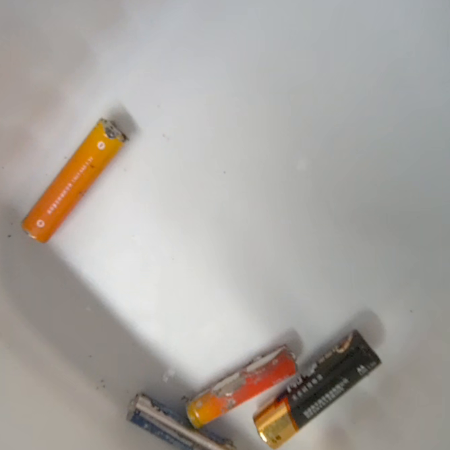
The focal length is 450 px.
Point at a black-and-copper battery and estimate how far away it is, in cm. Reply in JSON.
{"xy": [349, 361], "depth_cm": 15.9}
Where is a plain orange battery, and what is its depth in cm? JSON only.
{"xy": [106, 139], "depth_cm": 14.3}
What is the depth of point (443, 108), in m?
0.15
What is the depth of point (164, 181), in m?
0.15
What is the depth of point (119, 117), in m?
0.15
